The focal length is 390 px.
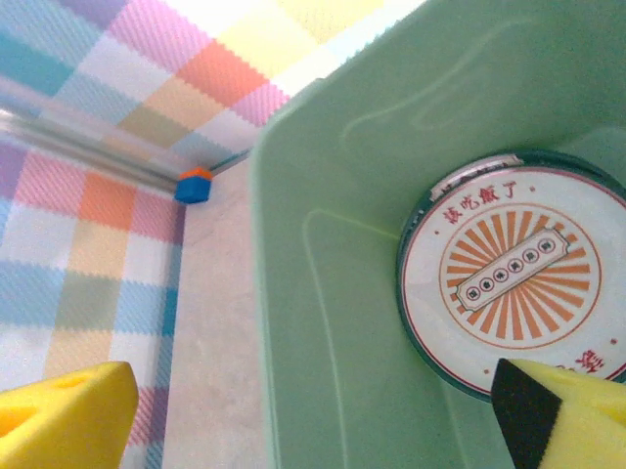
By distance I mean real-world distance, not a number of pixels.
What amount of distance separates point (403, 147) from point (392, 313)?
138 mm

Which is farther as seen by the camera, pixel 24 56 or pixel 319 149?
pixel 24 56

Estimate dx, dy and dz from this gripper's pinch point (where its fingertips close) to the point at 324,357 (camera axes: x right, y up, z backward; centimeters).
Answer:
(0.9, -4.3, -15.4)

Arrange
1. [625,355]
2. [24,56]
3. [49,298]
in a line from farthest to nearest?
[49,298] > [24,56] > [625,355]

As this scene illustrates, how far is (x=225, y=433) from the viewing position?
49.8cm

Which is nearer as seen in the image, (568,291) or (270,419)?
(270,419)

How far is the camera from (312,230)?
0.294 metres

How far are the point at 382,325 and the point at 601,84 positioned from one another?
0.223 m

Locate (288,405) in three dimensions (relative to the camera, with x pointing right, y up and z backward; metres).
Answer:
(-0.011, -0.095, -0.213)

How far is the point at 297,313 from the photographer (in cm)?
24.7

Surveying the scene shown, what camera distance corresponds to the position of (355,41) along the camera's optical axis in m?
0.440

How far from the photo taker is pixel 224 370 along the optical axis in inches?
20.93

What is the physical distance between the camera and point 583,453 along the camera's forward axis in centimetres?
6.4

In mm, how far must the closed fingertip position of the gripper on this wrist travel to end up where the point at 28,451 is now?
56

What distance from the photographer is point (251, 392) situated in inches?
19.14

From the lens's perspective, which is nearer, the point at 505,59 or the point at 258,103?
the point at 505,59

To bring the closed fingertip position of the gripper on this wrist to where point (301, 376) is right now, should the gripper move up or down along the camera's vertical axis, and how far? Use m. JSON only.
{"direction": "down", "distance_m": 0.049}

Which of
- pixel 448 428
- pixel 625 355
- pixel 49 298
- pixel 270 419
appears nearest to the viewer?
pixel 270 419

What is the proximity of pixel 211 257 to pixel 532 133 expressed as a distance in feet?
1.573

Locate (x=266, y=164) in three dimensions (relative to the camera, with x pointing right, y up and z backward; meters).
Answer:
(-0.030, 0.052, -0.278)

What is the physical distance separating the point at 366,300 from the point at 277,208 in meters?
0.104

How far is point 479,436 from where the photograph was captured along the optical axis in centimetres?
30.2

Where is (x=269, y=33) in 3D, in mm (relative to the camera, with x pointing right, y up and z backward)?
(-44, 229, -432)

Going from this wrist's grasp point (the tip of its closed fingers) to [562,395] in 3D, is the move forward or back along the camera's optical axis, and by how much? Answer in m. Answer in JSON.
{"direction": "back", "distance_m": 0.022}

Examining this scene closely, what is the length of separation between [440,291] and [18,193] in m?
0.606

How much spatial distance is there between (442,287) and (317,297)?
0.401ft

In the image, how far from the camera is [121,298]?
0.651 meters
